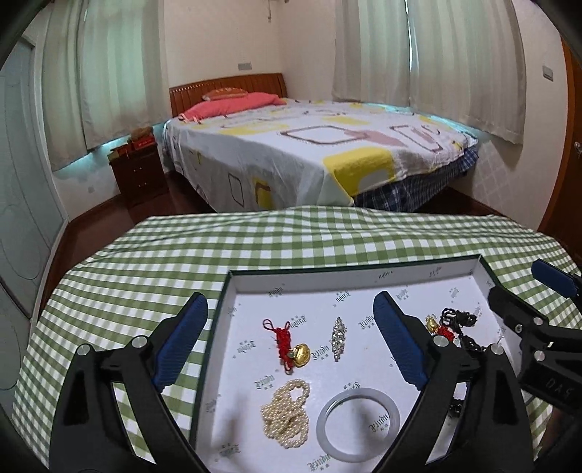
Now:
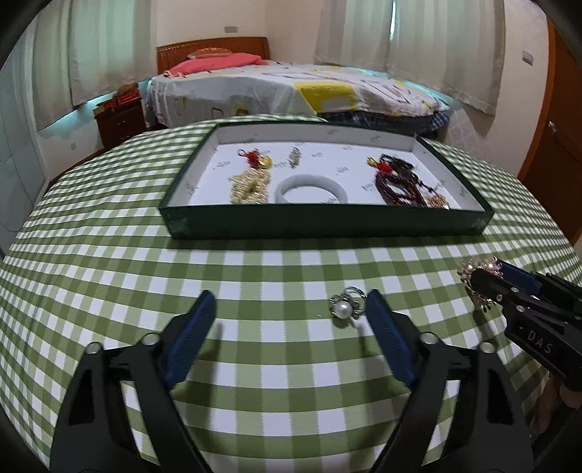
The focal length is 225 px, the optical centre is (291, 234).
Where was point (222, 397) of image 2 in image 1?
out of view
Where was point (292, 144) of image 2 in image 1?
[333, 298]
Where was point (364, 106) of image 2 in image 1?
[403, 173]
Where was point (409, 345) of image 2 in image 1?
on the gripper
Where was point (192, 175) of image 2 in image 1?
[210, 388]
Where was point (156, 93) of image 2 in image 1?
[171, 139]
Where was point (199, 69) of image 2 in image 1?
[215, 113]
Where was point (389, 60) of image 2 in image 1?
[411, 92]
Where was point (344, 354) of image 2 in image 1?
out of view
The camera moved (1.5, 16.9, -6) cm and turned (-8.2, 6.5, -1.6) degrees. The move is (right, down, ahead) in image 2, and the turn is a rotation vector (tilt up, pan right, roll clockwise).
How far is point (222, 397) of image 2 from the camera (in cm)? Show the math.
In image 1: out of view, so can't triangulate
Estimated depth: about 9.3 cm
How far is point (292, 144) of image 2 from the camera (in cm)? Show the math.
In image 1: (333, 298)
Lens distortion: too large to triangulate
Estimated depth: about 31.3 cm
